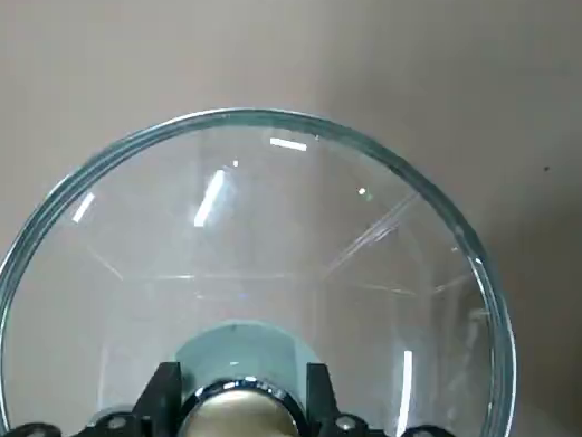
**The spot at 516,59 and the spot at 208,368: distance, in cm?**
33.9 centimetres

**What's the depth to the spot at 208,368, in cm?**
13.8 centimetres

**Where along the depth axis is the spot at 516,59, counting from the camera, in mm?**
350 millimetres

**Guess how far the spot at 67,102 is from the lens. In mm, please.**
363 millimetres

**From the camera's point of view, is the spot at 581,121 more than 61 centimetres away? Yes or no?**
no

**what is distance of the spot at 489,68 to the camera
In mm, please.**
352 millimetres

